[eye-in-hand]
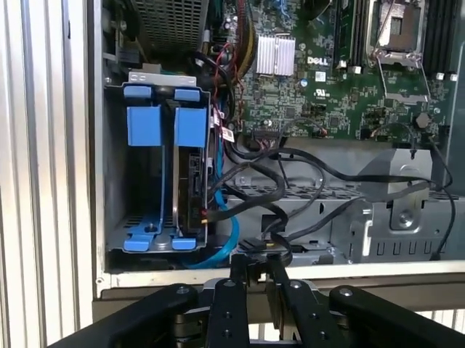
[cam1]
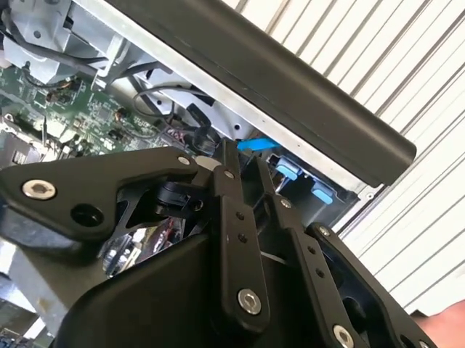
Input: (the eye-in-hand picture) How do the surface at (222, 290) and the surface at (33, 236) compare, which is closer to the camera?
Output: Should be the surface at (222, 290).
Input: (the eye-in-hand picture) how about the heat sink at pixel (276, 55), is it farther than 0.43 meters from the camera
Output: no
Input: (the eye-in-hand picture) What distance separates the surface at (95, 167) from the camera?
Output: Roughly 0.180 meters from the viewpoint.
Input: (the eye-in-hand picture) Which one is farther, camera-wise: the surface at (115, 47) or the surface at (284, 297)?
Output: the surface at (115, 47)
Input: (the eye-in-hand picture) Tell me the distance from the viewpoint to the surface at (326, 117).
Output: 0.358 meters from the camera.
